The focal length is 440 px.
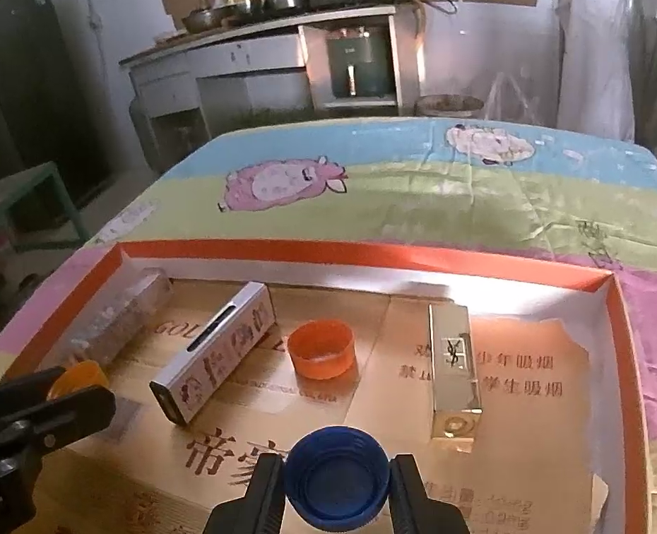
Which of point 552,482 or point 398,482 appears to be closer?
point 398,482

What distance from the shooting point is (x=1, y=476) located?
3.32 inches

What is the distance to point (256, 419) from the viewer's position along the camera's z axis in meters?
0.17

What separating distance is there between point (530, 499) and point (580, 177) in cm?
29.6

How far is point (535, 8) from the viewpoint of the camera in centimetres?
145.8

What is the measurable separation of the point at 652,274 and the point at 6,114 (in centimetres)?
273.2

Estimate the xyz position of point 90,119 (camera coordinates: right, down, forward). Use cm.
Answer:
(-150.1, -101.6, 240.2)

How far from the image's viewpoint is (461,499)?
0.433ft

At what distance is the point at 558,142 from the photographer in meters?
0.39

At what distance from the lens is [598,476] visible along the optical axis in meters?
0.12

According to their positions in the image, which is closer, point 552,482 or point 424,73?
point 552,482

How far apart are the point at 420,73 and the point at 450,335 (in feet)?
6.20

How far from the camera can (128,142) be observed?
2513 mm

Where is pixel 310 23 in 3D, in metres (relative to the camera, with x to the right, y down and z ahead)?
(-0.068, -0.890, 1.402)

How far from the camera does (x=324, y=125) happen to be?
50.6 cm

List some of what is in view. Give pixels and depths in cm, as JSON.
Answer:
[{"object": "blue bottle cap", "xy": [338, 487], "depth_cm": 11.2}]

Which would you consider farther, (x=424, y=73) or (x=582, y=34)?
(x=424, y=73)

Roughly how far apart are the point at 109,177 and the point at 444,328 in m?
2.94
